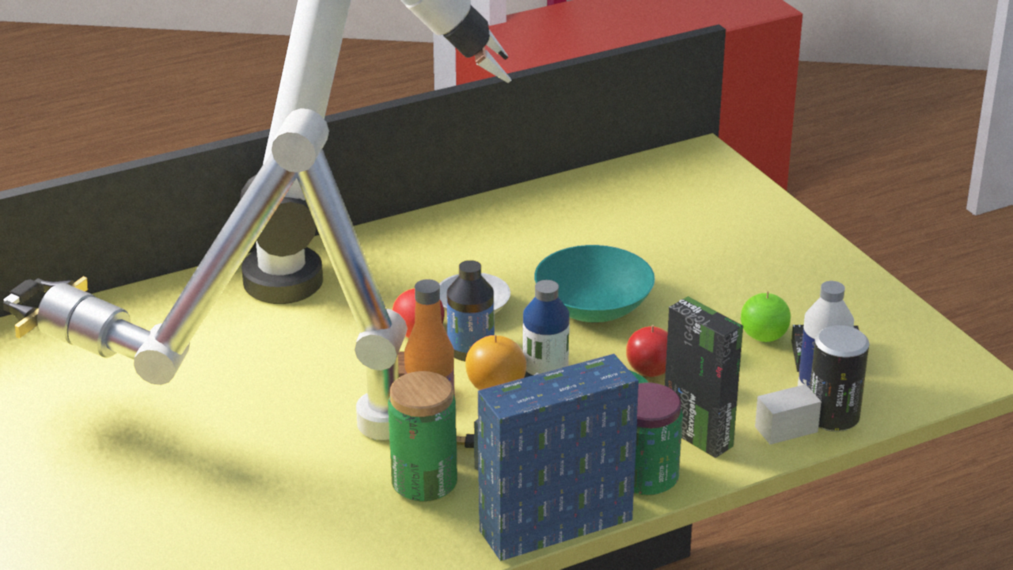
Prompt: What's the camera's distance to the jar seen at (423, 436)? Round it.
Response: 2.2 meters

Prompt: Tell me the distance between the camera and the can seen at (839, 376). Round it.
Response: 2.3 meters

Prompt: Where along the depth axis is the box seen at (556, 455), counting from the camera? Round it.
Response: 2.1 meters

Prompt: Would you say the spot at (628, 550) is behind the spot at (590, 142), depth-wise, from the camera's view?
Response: yes

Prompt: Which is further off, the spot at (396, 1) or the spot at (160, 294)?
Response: the spot at (396, 1)

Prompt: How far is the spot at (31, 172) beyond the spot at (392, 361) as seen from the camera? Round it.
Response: 2.4 meters

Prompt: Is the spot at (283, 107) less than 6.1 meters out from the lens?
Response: yes

